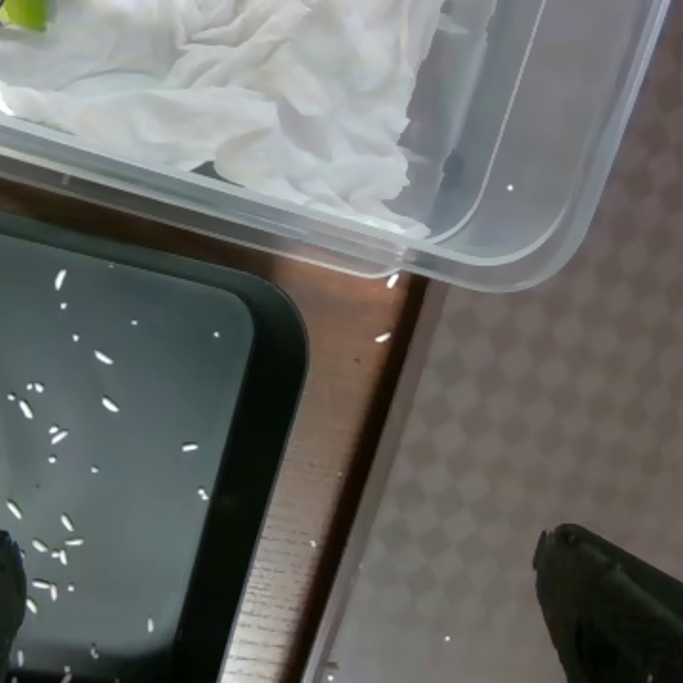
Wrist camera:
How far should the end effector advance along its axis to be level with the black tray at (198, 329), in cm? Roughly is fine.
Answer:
Depth-wise, along the approach, the black tray at (198, 329) lies in front of the fingers by 13 centimeters.
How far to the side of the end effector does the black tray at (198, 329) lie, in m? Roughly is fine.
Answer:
The off-center distance of the black tray at (198, 329) from the gripper centerline is 0.03 meters left.
